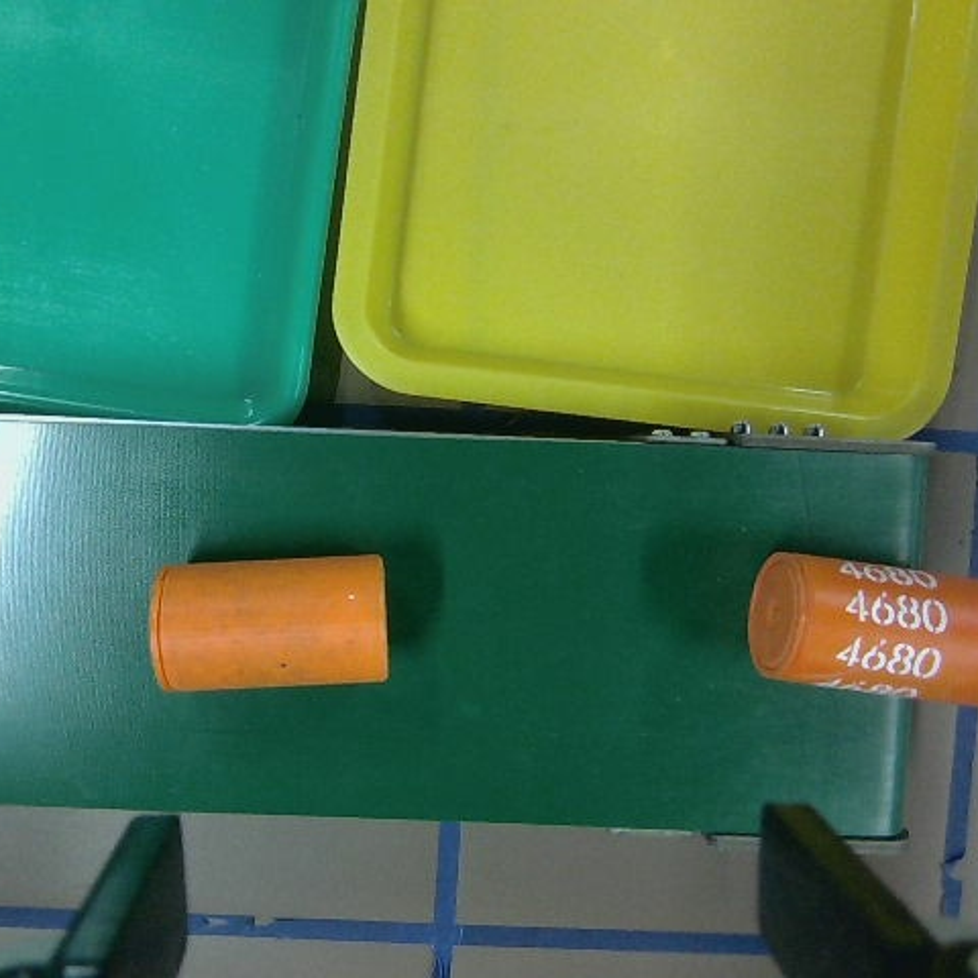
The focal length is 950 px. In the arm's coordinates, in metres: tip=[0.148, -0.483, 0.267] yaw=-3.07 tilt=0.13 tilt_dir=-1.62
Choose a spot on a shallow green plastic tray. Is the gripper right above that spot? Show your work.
Shallow green plastic tray: pixel (53, 204)
Going straight down, the gripper lands at: (421, 648)
Error right in the image ≈ -0.156 m
Error up in the image ≈ 0.191 m
Image right, in the arm's axes = (cos(yaw), sin(yaw)) = (cos(-3.07), sin(-3.07)) = (-0.997, -0.072)
Image up, in the arm's axes = (-sin(yaw), cos(yaw)) = (0.072, -0.997)
Move = error right * image right + error up * image up = -0.156 * (-0.997, -0.072) + 0.191 * (0.072, -0.997) = (0.169, -0.179) m
New position = tip + move = (0.148, -0.483) + (0.169, -0.179) = (0.317, -0.662) m
Distance to move = sqrt(0.169^2 + (-0.179)^2) = 0.246 m
Lined up (within 0.02 m)? 0.246 >= 0.02, so no
